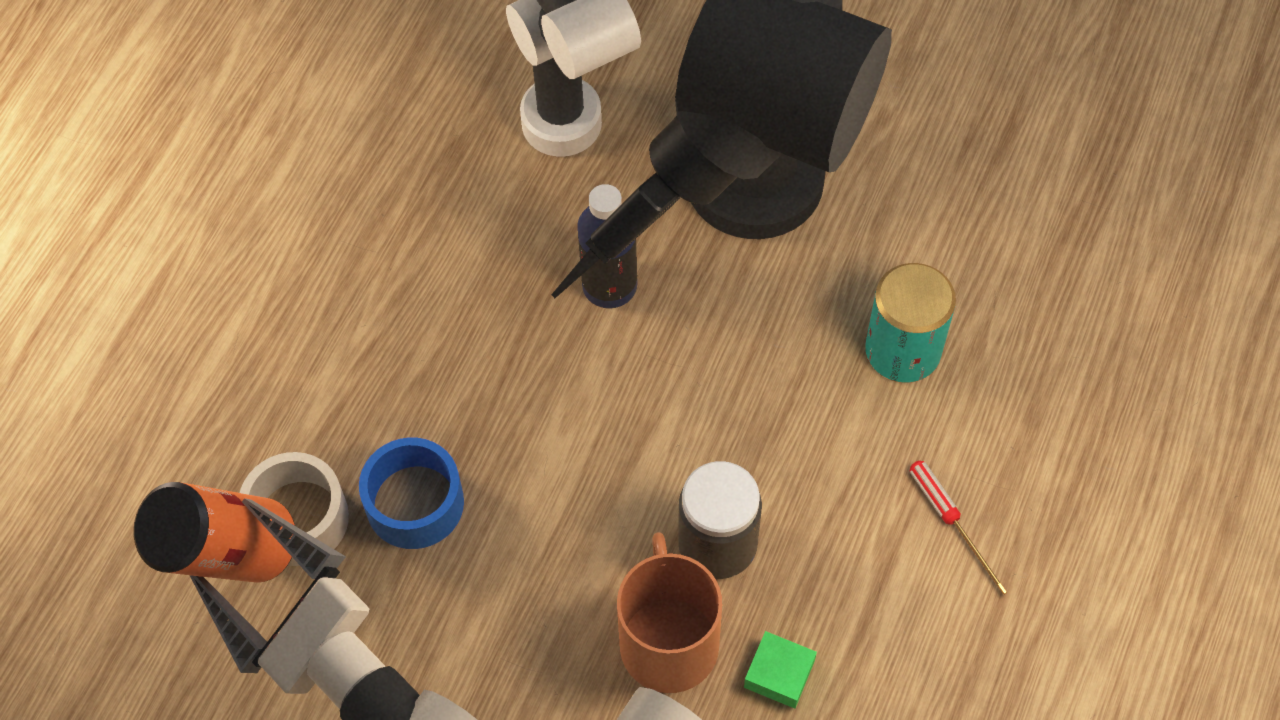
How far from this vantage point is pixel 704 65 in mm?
1288

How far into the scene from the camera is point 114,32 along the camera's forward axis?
2.036 m

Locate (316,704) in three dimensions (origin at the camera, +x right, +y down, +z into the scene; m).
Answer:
(-0.288, 0.307, 1.690)

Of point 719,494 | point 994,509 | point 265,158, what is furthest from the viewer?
point 265,158

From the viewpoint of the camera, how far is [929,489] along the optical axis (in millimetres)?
1761

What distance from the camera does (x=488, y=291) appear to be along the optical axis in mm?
1883

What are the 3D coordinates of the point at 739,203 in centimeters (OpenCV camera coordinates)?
(9.9, -15.6, 188.5)

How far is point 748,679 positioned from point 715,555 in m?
0.112

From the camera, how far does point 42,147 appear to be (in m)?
1.969

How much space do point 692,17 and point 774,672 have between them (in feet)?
2.432

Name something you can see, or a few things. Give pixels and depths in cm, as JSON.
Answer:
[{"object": "screwdriver", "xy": [945, 507], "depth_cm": 175.0}, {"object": "jar", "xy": [720, 518], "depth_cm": 164.5}]

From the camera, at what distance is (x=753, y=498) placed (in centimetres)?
165.4

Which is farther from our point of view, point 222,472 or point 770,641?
point 222,472

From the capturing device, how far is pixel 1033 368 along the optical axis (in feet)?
6.022

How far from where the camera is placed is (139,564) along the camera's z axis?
5.753ft

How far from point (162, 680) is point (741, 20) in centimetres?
83.2

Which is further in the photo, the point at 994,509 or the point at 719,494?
the point at 994,509

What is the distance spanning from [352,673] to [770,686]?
46.0 cm
